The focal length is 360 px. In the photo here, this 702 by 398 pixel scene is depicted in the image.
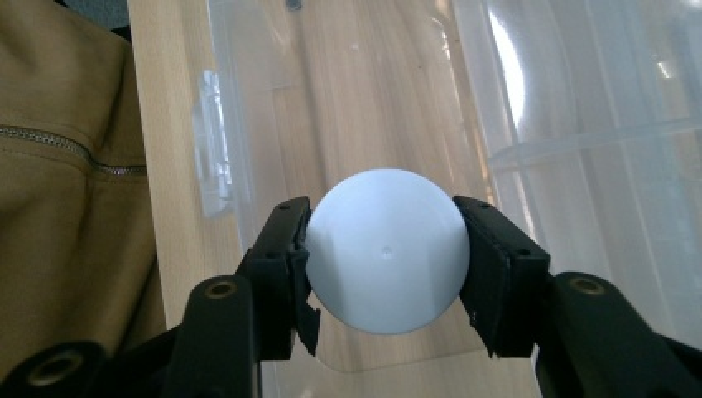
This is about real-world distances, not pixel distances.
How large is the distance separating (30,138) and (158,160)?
0.072 meters

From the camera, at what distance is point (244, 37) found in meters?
0.275

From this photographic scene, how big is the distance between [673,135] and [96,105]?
42.4cm

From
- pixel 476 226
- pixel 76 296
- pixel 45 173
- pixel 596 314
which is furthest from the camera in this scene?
pixel 76 296

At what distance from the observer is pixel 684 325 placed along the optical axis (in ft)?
0.820

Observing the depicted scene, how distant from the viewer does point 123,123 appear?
0.293 m

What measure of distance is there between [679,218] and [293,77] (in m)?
0.299

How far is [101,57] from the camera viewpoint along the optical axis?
0.905 feet

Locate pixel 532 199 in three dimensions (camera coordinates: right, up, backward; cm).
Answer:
(13.1, -0.1, -25.9)

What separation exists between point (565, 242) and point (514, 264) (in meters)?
0.225

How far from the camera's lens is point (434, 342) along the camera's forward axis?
249mm

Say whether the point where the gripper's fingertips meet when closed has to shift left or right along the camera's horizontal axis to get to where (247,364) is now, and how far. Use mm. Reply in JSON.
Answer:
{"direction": "left", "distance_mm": 23}

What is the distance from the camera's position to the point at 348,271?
8.3 centimetres

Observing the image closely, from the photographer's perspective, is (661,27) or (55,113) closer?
(55,113)

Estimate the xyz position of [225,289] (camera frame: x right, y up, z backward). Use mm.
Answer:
(-24, -17, -68)

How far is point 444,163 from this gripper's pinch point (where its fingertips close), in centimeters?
16.4

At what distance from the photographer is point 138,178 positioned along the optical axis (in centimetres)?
29.0

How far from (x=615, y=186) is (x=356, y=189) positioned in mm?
258

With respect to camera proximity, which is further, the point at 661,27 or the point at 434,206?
the point at 661,27

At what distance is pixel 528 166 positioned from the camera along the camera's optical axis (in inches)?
10.27

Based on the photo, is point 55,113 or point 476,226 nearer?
point 476,226

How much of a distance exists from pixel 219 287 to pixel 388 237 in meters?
0.038

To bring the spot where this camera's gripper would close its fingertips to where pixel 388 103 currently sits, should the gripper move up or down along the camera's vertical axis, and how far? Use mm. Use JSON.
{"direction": "up", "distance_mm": 77}

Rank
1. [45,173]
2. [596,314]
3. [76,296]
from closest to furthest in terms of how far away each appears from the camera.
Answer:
[596,314], [45,173], [76,296]

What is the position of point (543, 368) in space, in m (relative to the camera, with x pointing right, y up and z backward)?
(0.036, -0.032, -0.067)

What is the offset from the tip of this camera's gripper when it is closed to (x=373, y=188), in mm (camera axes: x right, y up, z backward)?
(-3, 9, 27)

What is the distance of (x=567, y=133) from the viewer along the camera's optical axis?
0.263 m
